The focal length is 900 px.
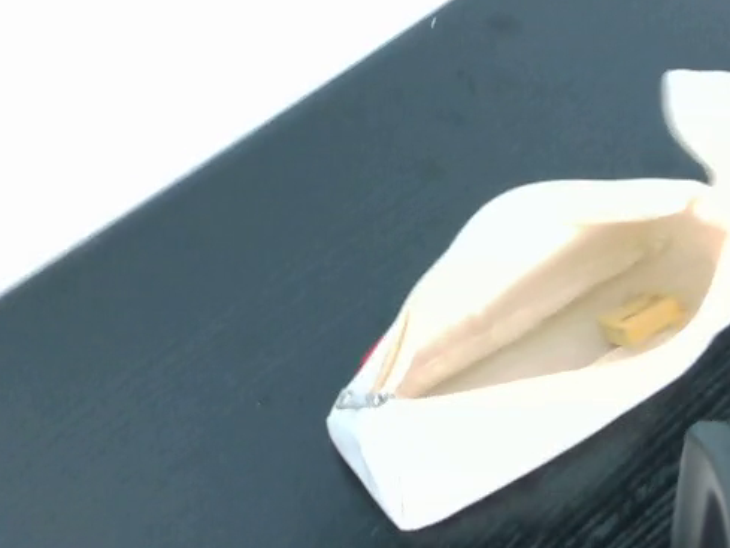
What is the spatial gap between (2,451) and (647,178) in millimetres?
333

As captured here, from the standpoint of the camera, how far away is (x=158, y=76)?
0.446 metres

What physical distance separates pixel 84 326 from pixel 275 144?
0.431 ft

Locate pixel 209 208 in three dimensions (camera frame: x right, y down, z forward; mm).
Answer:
(-77, -33, 453)

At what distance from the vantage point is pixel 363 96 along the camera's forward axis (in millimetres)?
484

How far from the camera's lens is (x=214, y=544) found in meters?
0.382

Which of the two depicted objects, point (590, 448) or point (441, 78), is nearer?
point (590, 448)

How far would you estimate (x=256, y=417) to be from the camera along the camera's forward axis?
406mm

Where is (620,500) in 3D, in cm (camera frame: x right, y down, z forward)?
(10.9, 9.7, 38.6)

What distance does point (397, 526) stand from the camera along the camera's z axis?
383 millimetres

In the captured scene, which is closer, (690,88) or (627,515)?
(627,515)

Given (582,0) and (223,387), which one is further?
(582,0)

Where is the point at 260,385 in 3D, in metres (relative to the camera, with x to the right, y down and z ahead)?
(-0.047, 0.051, 0.412)

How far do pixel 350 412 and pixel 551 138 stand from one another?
0.660 ft

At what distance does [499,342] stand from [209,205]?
159 mm

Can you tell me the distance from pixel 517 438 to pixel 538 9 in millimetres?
273

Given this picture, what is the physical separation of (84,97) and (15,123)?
3.3 centimetres

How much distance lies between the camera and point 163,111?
46.2 cm

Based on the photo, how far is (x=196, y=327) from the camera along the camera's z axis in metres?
0.425

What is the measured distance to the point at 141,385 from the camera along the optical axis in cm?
41.3

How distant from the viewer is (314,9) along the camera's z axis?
484 mm
